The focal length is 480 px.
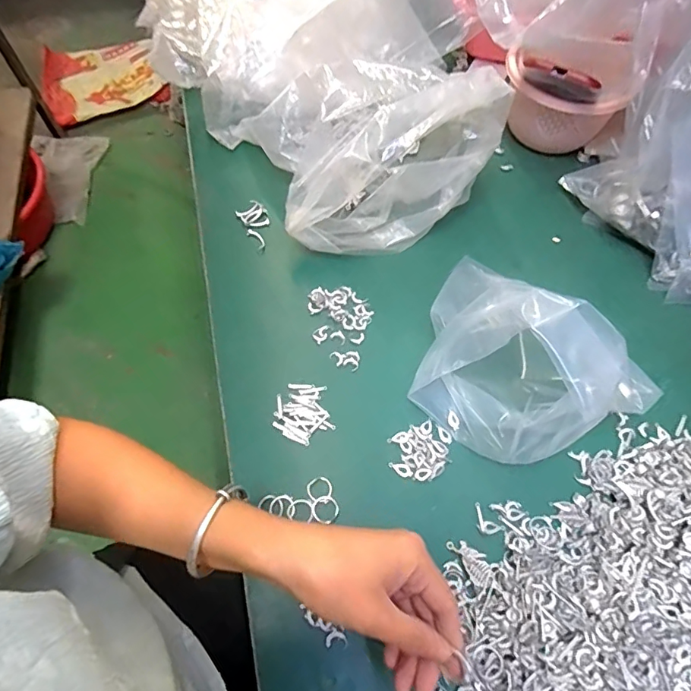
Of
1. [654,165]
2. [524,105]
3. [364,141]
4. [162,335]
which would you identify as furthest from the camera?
[162,335]

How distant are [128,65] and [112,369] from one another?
112.8 centimetres

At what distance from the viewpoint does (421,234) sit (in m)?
0.522

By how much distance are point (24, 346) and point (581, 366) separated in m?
1.443

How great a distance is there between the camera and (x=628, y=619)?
0.337 metres

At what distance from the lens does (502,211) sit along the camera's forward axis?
22.11 inches

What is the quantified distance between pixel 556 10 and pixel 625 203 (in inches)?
8.31

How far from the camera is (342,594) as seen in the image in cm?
26.3

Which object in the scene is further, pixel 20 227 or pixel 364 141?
pixel 20 227

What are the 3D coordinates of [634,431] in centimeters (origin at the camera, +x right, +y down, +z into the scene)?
(25.8, 7.7, 43.0)

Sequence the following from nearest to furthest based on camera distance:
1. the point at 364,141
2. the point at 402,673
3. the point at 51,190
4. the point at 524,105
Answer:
the point at 402,673, the point at 364,141, the point at 524,105, the point at 51,190

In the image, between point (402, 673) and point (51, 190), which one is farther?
point (51, 190)

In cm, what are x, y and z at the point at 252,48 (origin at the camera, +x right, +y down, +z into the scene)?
(-10.3, -32.9, 53.3)

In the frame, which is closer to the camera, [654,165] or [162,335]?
[654,165]

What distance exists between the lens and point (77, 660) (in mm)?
211

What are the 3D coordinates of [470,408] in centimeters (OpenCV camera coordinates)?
(11.0, 5.5, 42.3)

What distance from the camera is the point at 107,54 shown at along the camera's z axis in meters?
1.730

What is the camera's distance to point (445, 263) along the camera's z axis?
1.704ft

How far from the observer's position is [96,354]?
1277mm

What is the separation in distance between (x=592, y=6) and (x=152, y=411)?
115.1 cm

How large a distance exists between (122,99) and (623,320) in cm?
175.3

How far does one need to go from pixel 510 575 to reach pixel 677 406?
0.235 meters

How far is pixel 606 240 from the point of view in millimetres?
544
